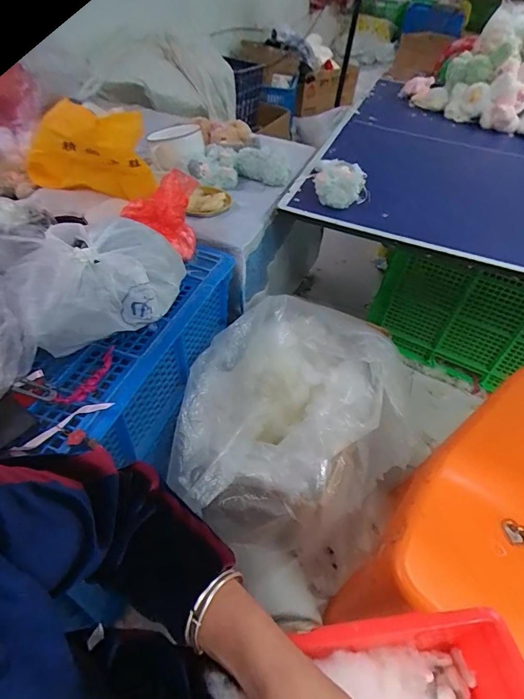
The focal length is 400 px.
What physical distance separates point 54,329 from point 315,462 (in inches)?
18.20

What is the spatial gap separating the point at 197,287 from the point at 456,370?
939mm

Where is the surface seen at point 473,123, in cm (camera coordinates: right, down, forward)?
(79.4, -84.9, 149.3)

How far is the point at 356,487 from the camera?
80.4 cm

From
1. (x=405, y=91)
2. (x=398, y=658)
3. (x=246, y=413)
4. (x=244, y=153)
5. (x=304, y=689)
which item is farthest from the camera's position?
(x=405, y=91)

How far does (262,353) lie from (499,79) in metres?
1.432

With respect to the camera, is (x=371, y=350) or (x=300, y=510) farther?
(x=371, y=350)

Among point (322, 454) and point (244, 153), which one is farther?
point (244, 153)

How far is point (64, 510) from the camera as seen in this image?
324 millimetres

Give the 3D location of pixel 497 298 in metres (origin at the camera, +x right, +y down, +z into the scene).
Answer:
(0.638, -0.138, 1.080)

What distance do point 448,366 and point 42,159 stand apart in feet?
4.006

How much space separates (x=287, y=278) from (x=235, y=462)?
0.750 m

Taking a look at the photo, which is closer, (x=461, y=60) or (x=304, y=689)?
(x=304, y=689)

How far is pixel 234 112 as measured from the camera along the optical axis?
174.8 centimetres

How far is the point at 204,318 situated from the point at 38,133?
1.476ft

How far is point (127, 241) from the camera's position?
1.893 ft

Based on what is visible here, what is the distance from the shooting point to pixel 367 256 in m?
1.696

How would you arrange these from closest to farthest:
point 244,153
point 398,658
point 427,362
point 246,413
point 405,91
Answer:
point 398,658 < point 246,413 < point 244,153 < point 427,362 < point 405,91

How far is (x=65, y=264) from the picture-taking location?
1.733 ft

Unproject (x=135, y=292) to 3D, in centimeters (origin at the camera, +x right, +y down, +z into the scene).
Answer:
(-17.6, -7.9, 55.5)

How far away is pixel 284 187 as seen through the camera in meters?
0.988

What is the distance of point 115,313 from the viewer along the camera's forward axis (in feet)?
1.814

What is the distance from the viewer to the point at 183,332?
668 millimetres
